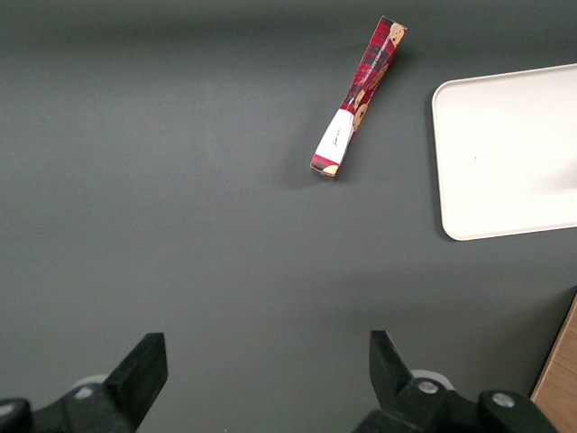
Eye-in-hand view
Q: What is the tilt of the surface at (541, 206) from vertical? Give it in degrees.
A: 89
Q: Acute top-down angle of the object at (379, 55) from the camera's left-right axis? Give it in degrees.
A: 64
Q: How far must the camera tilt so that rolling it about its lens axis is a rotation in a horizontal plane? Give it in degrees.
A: 4
